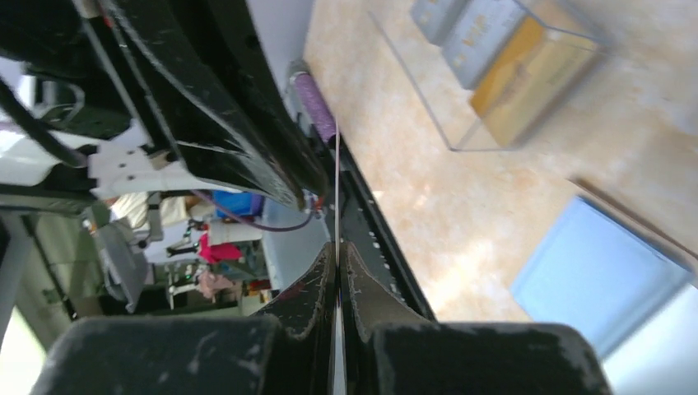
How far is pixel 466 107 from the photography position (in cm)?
32.1

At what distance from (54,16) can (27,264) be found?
16.193ft

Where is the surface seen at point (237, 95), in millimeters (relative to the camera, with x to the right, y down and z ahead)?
(-57, -53, 179)

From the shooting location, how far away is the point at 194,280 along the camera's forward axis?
3.360 metres

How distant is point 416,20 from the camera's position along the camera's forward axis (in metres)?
0.353

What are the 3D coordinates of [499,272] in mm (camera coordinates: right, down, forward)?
(125, 61, 296)

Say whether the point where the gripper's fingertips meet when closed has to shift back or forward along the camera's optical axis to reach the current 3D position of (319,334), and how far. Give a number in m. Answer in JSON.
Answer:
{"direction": "back", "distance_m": 0.088}

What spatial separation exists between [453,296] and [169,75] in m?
0.305

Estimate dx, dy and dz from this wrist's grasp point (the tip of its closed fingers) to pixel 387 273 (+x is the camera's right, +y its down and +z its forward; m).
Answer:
(0.053, 0.075, 0.311)

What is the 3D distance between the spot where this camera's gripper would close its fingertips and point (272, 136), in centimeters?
6.8

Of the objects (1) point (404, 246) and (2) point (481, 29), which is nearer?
(2) point (481, 29)

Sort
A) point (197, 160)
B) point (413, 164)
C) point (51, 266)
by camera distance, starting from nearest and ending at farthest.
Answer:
point (197, 160) → point (413, 164) → point (51, 266)

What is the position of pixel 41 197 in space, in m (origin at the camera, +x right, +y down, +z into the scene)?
(-0.365, -0.003, 0.417)

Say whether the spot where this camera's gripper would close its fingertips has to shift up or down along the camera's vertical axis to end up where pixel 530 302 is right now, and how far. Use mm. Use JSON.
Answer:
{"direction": "down", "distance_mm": 55}

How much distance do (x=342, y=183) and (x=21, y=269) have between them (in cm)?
472.3

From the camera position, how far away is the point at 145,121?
0.190m

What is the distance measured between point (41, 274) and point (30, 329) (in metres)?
0.581

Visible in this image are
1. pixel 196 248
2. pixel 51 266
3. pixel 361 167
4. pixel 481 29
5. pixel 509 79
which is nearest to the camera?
pixel 509 79

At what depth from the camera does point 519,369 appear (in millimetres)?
31

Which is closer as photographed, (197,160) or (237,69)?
(237,69)

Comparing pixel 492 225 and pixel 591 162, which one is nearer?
pixel 591 162

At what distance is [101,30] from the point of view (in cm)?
16.2

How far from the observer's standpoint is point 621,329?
0.673ft

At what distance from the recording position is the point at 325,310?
0.081m

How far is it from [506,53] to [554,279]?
0.542 ft

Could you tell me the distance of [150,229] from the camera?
0.929 m

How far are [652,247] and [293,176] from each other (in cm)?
19.6
